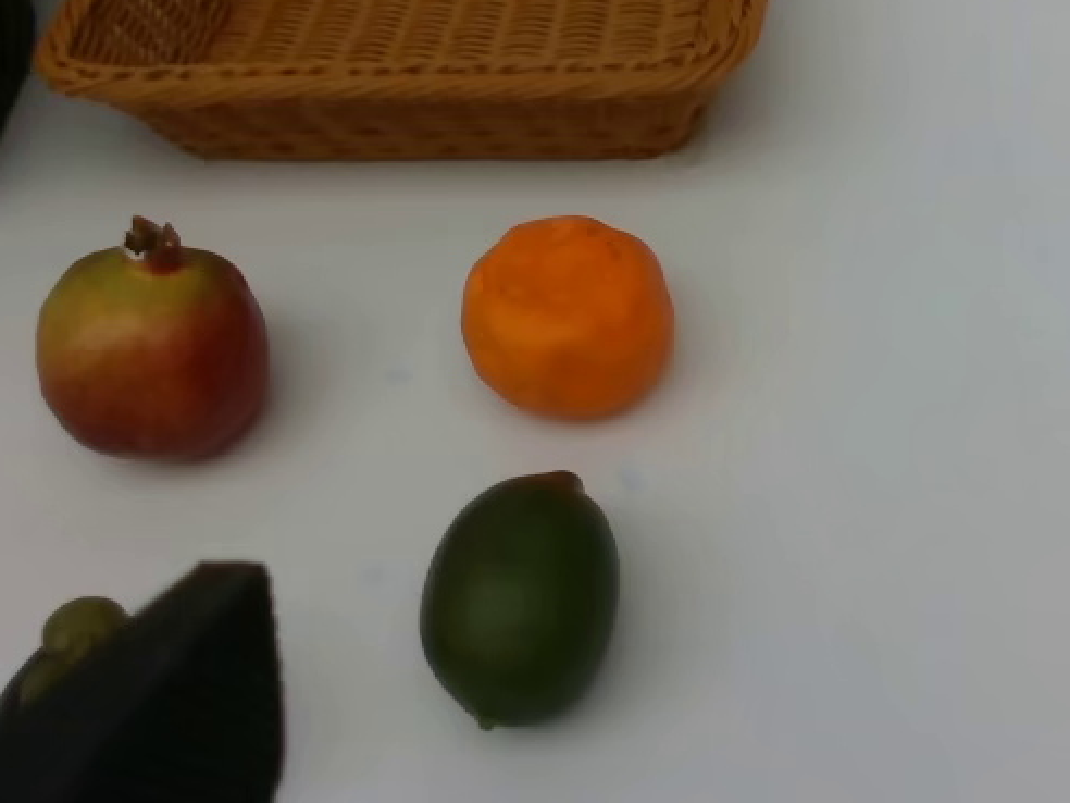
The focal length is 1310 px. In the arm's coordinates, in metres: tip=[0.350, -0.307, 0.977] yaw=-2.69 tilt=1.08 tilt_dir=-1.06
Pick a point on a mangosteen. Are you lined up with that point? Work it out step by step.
Mangosteen: at (57, 640)
Where the gripper would land if lowered straight down: below the picture
Gap right in the picture ≈ -0.193 m
Gap up in the picture ≈ 0.105 m
Picture right, in the arm's axes = (cos(yaw), sin(yaw)) = (cos(-2.69), sin(-2.69)) = (-0.900, -0.436)
Picture up, in the arm's axes = (-sin(yaw), cos(yaw)) = (0.436, -0.900)
Move = gap right × picture right + gap up × picture up = -0.193 × (-0.900, -0.436) + 0.105 × (0.436, -0.900) = (0.219, -0.010) m
New position = tip + move = (0.350, -0.307) + (0.219, -0.010) = (0.569, -0.317) m
Length of the move = √(0.219² + (-0.010)²) = 0.219 m
Lined up (within 0.02 m)? 0.219 ≥ 0.02, so no
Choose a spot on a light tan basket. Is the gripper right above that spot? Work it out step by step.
Light tan basket: at (399, 118)
Where the gripper would land if lowered straight down: below the picture
Gap right in the picture ≈ -0.133 m
Gap up in the picture ≈ 0.339 m
Picture right, in the arm's axes = (cos(yaw), sin(yaw)) = (cos(-2.69), sin(-2.69)) = (-0.900, -0.436)
Picture up, in the arm's axes = (-sin(yaw), cos(yaw)) = (0.436, -0.900)
Move = gap right × picture right + gap up × picture up = -0.133 × (-0.900, -0.436) + 0.339 × (0.436, -0.900) = (0.268, -0.247) m
New position = tip + move = (0.350, -0.307) + (0.268, -0.247) = (0.618, -0.554) m
Length of the move = √(0.268² + (-0.247)²) = 0.364 m
Lined up (within 0.02 m)? 0.364 ≥ 0.02, so no
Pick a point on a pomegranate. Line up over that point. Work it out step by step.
Pomegranate: at (153, 351)
Where the gripper would land if lowered straight down: below the picture
Gap right in the picture ≈ -0.188 m
Gap up in the picture ≈ 0.203 m
Picture right, in the arm's axes = (cos(yaw), sin(yaw)) = (cos(-2.69), sin(-2.69)) = (-0.900, -0.436)
Picture up, in the arm's axes = (-sin(yaw), cos(yaw)) = (0.436, -0.900)
Move = gap right × picture right + gap up × picture up = -0.188 × (-0.900, -0.436) + 0.203 × (0.436, -0.900) = (0.258, -0.101) m
New position = tip + move = (0.350, -0.307) + (0.258, -0.101) = (0.608, -0.408) m
Length of the move = √(0.258² + (-0.101)²) = 0.277 m
Lined up already (within 0.02 m)? 0.277 ≥ 0.02, so no
